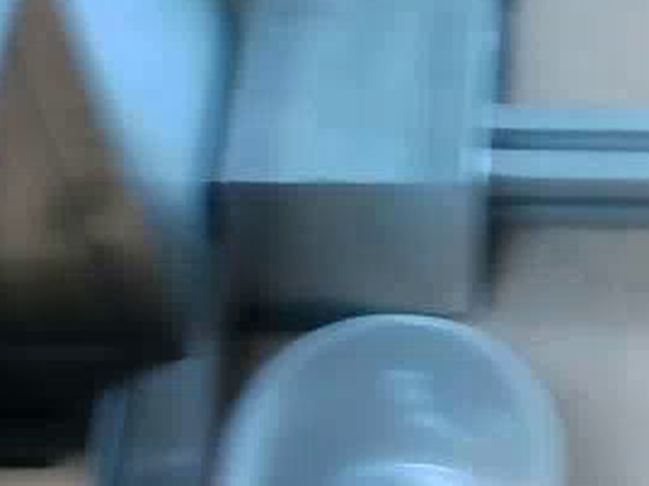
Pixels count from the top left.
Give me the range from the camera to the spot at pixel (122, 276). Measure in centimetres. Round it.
40cm
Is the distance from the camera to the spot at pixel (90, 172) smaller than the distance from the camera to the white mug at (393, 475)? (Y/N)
Y
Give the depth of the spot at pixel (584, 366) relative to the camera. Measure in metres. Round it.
0.47m
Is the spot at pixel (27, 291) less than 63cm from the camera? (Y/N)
Y
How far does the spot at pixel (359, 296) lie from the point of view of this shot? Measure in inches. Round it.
18in
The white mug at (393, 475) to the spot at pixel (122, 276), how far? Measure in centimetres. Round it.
10cm
